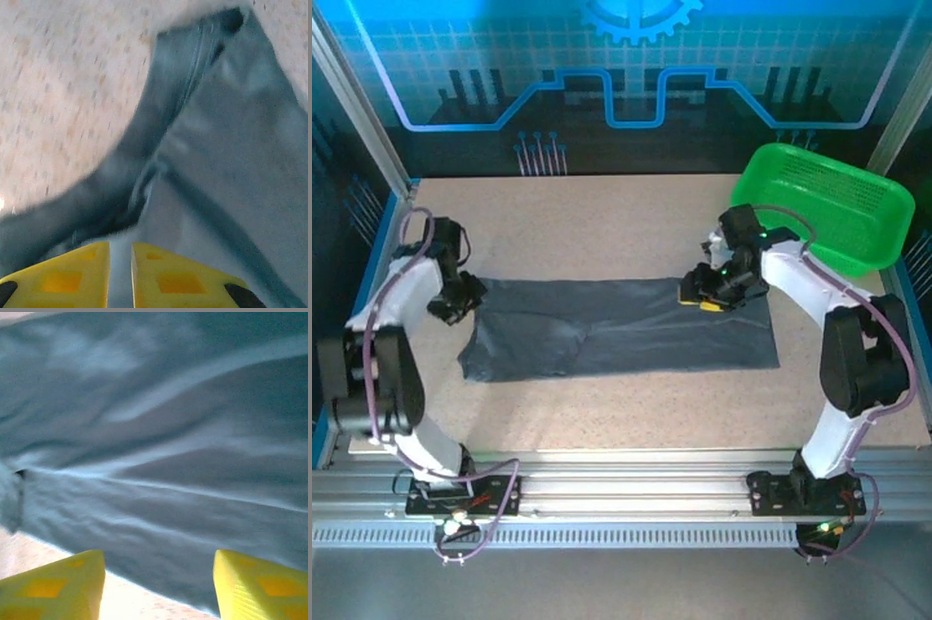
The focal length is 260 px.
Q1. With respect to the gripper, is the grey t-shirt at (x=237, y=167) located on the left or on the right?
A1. Right

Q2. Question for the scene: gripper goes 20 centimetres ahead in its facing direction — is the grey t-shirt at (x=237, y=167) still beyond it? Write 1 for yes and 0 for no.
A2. 0

